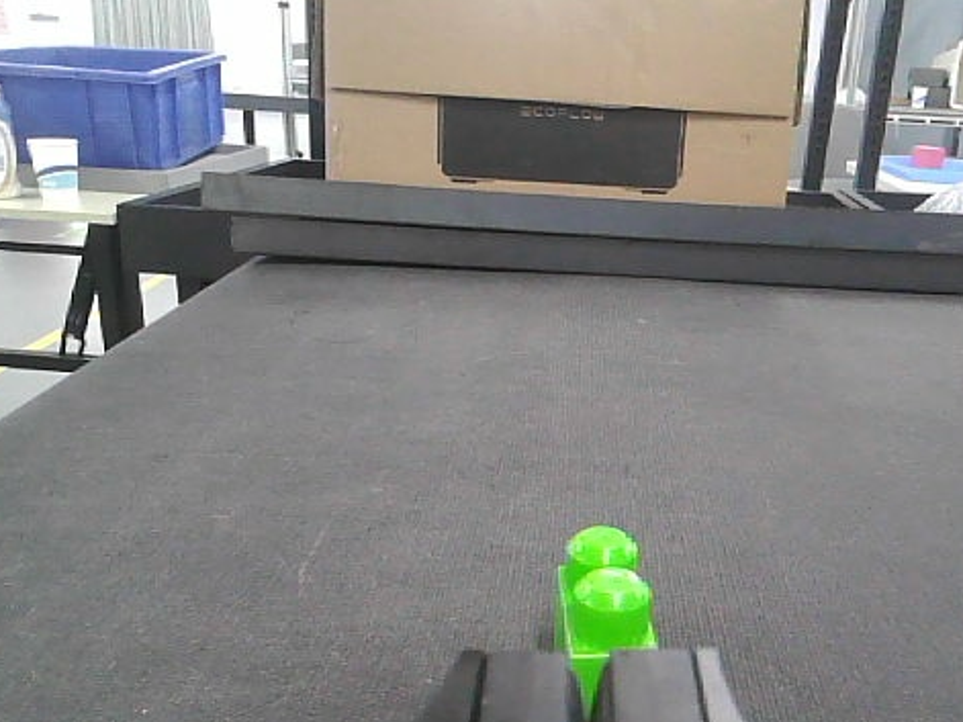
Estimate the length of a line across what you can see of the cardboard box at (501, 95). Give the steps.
True span: about 43.1 cm
Endpoints: (328, 95), (798, 95)
Span in pixels = 798 - 328 = 470 px
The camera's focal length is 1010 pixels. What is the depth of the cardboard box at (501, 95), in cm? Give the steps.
Depth = focal length * true span / span in pixels = 1010 * 43.1 / 470 = 92.6 cm
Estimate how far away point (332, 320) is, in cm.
83.7
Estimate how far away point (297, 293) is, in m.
0.914
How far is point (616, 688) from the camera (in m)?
0.100
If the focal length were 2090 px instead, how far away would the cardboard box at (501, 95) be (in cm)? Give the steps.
Depth = focal length * true span / span in pixels = 2090 * 43.1 / 470 = 191.7 cm
